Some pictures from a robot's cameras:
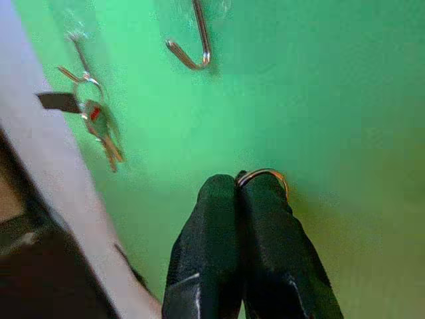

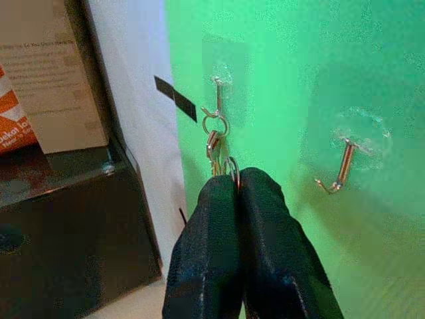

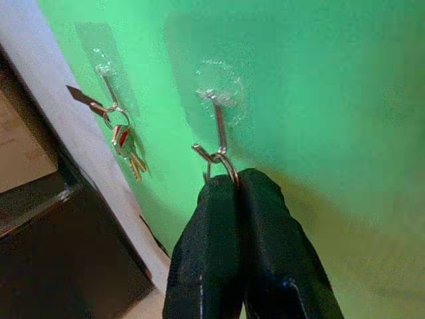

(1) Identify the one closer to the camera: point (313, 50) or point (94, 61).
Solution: point (313, 50)
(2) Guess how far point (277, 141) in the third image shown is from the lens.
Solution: 3.4 in
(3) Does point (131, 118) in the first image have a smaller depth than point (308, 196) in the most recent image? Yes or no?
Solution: no
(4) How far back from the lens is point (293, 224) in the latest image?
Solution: 2.9 in
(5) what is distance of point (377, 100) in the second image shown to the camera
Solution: 3.6 in
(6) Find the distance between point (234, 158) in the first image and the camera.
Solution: 4.3 in
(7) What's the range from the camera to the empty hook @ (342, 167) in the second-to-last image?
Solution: 4.4 in
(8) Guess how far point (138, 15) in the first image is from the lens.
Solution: 4.3 in
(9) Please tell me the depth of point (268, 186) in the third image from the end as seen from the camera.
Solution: 3.5 in
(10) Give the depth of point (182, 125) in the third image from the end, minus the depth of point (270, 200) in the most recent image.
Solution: 1.7 in
